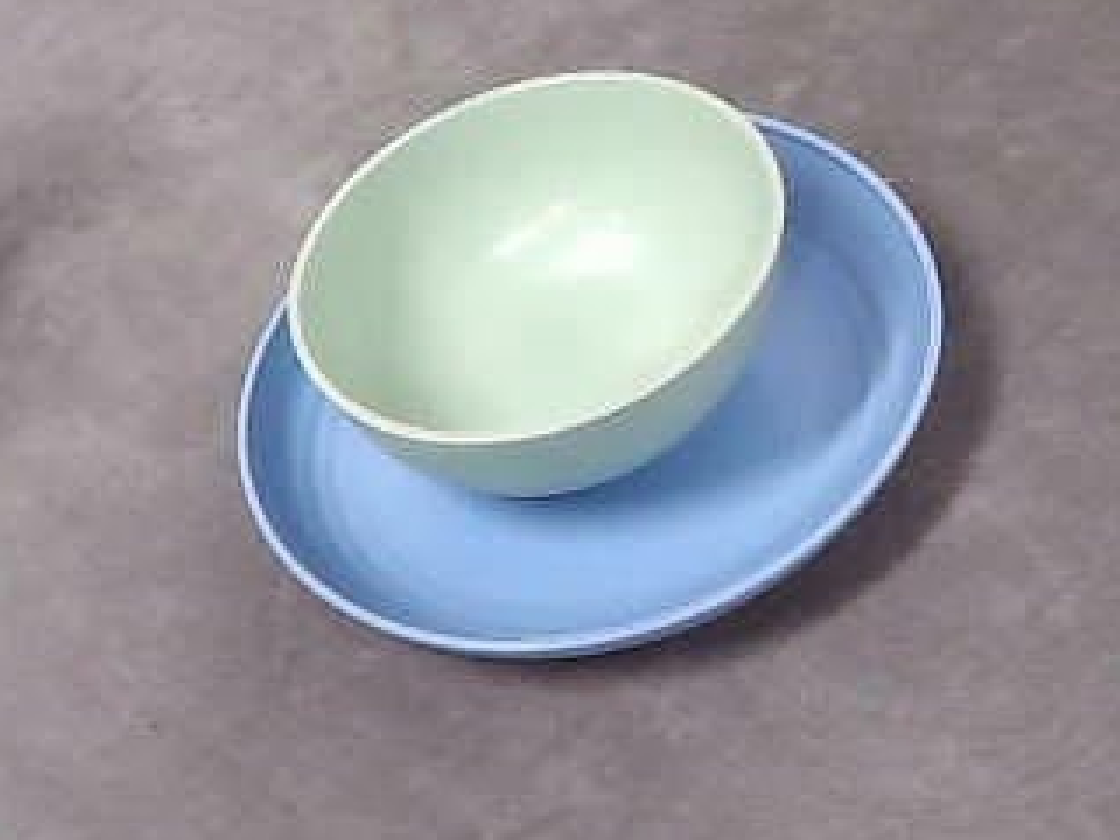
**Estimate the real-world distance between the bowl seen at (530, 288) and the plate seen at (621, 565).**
~10.4 centimetres

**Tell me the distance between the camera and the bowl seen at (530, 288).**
~47.5 centimetres

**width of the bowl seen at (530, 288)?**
~13.4 centimetres

